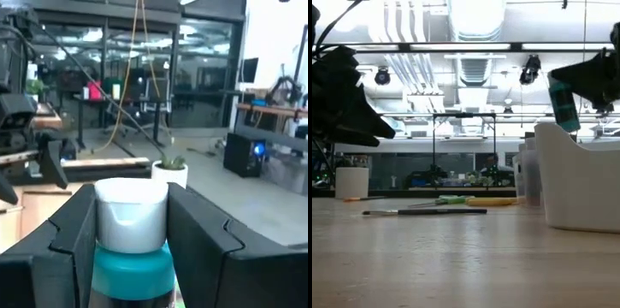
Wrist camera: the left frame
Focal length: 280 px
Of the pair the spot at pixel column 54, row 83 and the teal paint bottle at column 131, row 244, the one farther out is the spot at pixel column 54, row 83.
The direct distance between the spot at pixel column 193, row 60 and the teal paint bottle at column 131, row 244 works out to 5.6m.
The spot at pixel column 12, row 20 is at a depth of 0.5m.
